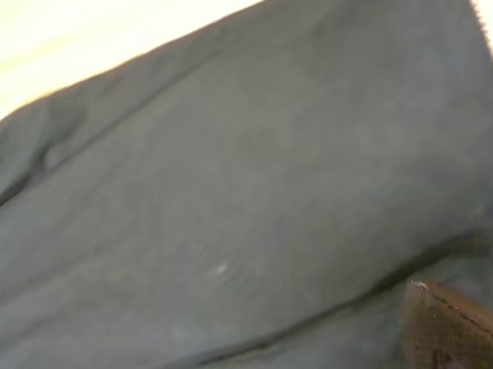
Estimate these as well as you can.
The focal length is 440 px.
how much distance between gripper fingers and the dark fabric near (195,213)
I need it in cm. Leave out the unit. 18.1
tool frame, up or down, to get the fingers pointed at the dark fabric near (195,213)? down
